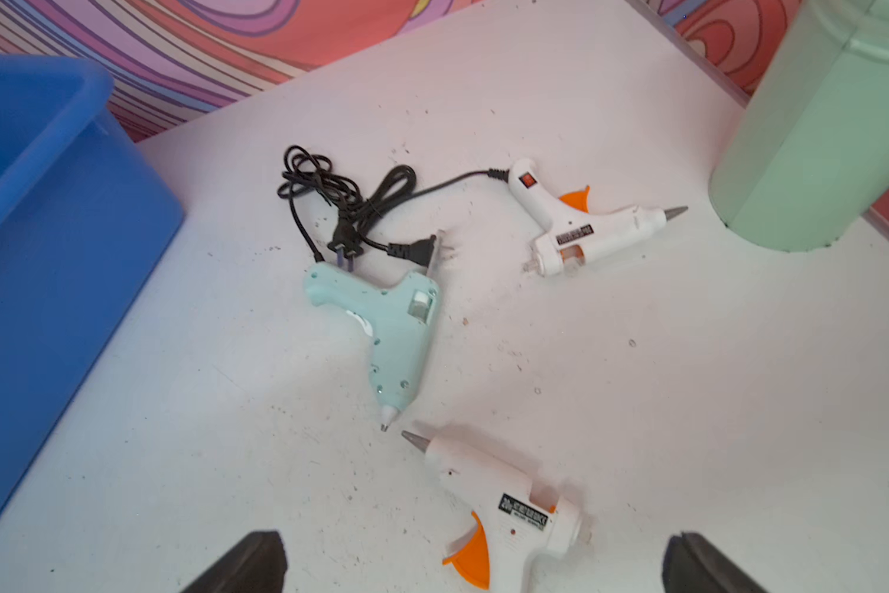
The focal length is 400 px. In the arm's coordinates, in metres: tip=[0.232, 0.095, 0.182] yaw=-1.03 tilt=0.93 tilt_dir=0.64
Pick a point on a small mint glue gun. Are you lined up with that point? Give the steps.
Small mint glue gun: at (399, 333)
Where the gripper would land, going straight down: (516, 549)
Gap right in the picture ≈ -0.084 m
Gap up in the picture ≈ 0.134 m
Picture right, in the arm's axes = (cos(yaw), sin(yaw)) = (cos(-1.03), sin(-1.03)) = (0.515, -0.857)
Picture up, in the arm's axes = (-sin(yaw), cos(yaw)) = (0.857, 0.515)
Move = gap right × picture right + gap up × picture up = -0.084 × (0.515, -0.857) + 0.134 × (0.857, 0.515) = (0.072, 0.141) m
Target = tip + move = (0.232, 0.095) + (0.072, 0.141) = (0.304, 0.236) m
Length of the move = √(0.072² + 0.141²) = 0.158 m
Lined up (within 0.02 m)? 0.158 ≥ 0.02, so no
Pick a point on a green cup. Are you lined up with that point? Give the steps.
Green cup: at (842, 136)
Where the gripper would land, going straight down: (516, 549)
Gap right in the picture ≈ 0.197 m
Gap up in the picture ≈ 0.198 m
Picture right, in the arm's axes = (cos(yaw), sin(yaw)) = (cos(-1.03), sin(-1.03)) = (0.515, -0.857)
Picture up, in the arm's axes = (-sin(yaw), cos(yaw)) = (0.857, 0.515)
Move = gap right × picture right + gap up × picture up = 0.197 × (0.515, -0.857) + 0.198 × (0.857, 0.515) = (0.271, -0.067) m
Target = tip + move = (0.232, 0.095) + (0.271, -0.067) = (0.503, 0.028) m
Length of the move = √(0.271² + (-0.067)²) = 0.279 m
Lined up (within 0.02 m)? 0.279 ≥ 0.02, so no
